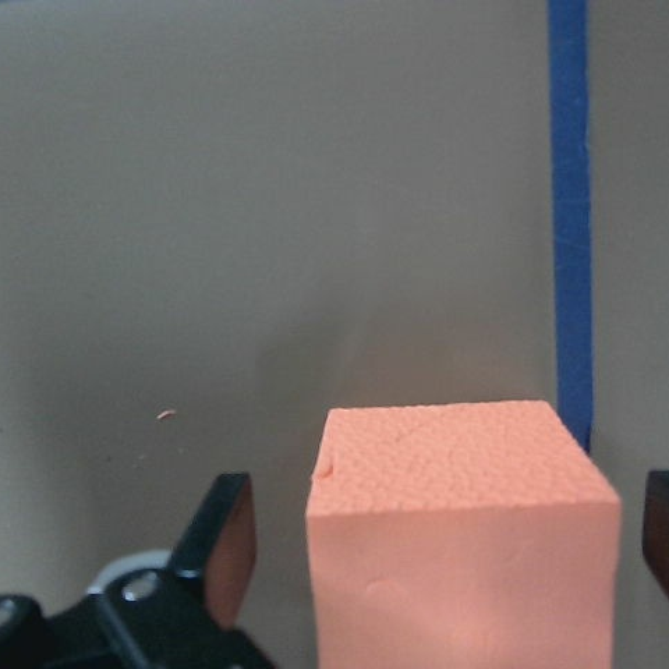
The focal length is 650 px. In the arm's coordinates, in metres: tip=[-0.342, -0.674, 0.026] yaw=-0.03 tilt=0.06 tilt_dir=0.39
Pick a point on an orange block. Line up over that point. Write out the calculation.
Orange block: pixel (464, 523)
Going straight down, the gripper lands at: (447, 490)
Error right in the picture: about 0.000 m
Error up in the picture: about 0.009 m (measured parallel to the ground, though from here the point appears below the landing spot)
Picture right, in the arm's axes = (cos(yaw), sin(yaw)) = (cos(-0.03), sin(-0.03)) = (1.000, -0.030)
Picture up, in the arm's axes = (-sin(yaw), cos(yaw)) = (0.030, 1.000)
Move = error right * picture right + error up * picture up = 0.000 * (1.000, -0.030) + 0.009 * (0.030, 1.000) = (0.000, 0.009) m
New position = tip + move = (-0.342, -0.674) + (0.000, 0.009) = (-0.342, -0.665) m
Distance to move = sqrt(0.000^2 + 0.009^2) = 0.009 m
Lined up already (within 0.02 m)? 0.009 < 0.02, so yes
